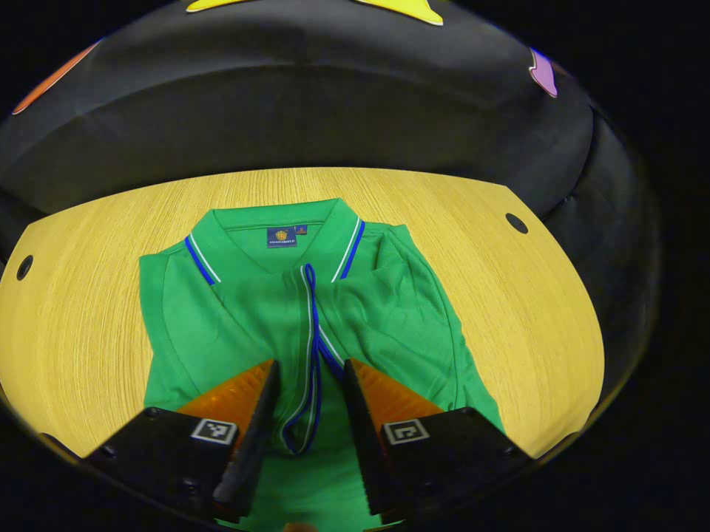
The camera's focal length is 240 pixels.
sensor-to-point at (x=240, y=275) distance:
0.180 m
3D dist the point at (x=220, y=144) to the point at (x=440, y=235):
0.301 m
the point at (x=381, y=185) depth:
0.302 m
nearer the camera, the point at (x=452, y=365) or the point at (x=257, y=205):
the point at (x=452, y=365)
